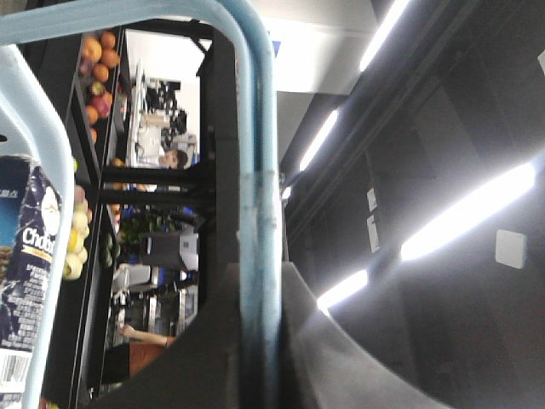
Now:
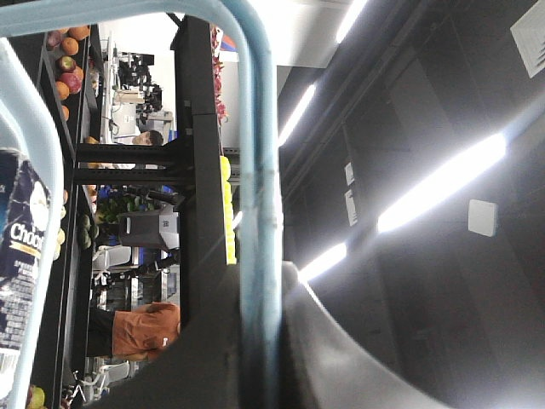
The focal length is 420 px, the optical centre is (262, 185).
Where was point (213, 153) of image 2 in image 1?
[234, 177]
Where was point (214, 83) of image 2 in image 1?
[237, 108]
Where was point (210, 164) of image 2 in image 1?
[231, 186]
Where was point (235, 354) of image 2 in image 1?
on the gripper
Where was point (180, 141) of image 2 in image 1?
[203, 165]
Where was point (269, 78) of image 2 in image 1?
moved
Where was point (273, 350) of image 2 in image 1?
on the gripper
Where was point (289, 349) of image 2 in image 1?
on the gripper
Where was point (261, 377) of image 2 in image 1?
on the gripper
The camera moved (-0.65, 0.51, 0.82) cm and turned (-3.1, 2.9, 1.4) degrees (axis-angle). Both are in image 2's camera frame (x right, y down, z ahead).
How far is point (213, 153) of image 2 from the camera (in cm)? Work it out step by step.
Match in image 1: (234, 177)
Lens distortion: small
Corrected for the turn = (234, 177) rotated by (3.1, -2.9, -1.4) degrees = (212, 155)
Parallax in y = 155 - 153 = 2 px, too small to triangulate
Depth ≈ 167.2 cm
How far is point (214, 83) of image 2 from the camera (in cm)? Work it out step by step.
Match in image 1: (237, 108)
Lens distortion: small
Corrected for the turn = (237, 108) rotated by (3.1, -2.9, -1.4) degrees = (213, 85)
Parallax in y = 85 - 83 = 2 px, too small to triangulate
Depth ≈ 179.9 cm
